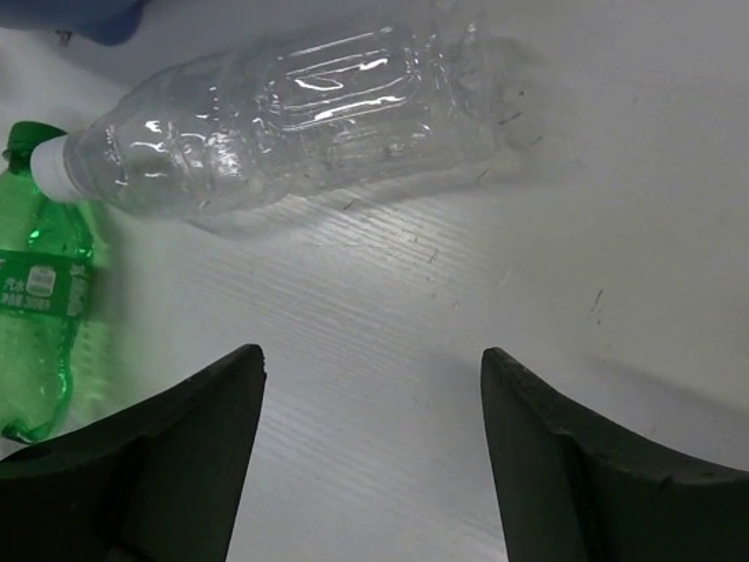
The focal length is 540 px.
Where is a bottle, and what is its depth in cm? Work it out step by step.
Position in the image: (15, 266)
Edges: (15, 124), (15, 438)
Size in the image = 438 - 124 = 314 px
Real size ≈ 15.6 cm
Depth = focal length × real size / size in the image = 540 × 15.6 / 314 = 26.8 cm
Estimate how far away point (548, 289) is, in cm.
22.2
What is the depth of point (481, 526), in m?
0.232
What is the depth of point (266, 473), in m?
0.262
